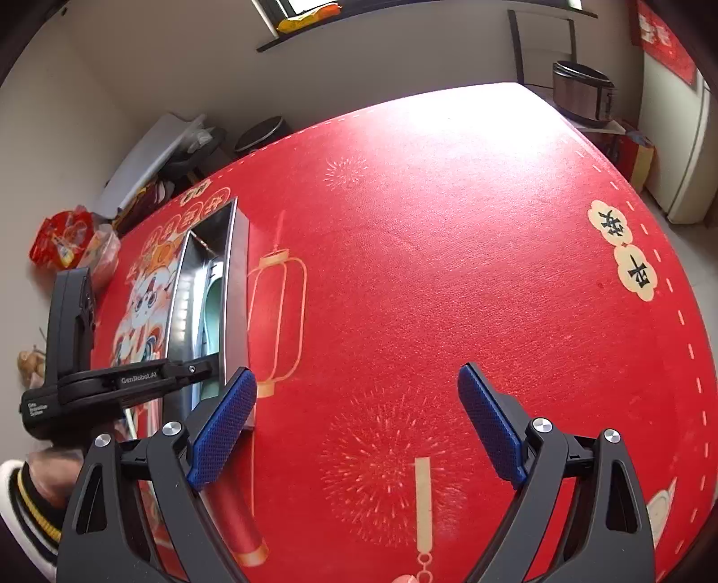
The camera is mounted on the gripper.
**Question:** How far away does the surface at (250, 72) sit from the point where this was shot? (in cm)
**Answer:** 80.1cm

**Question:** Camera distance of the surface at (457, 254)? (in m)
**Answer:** 0.215m

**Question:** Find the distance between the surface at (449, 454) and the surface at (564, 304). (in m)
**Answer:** 0.135m

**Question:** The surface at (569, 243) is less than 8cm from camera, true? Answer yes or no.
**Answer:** No

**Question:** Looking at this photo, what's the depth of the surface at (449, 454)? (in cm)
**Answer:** 14.8cm

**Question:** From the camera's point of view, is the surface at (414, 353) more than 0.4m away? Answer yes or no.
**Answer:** No

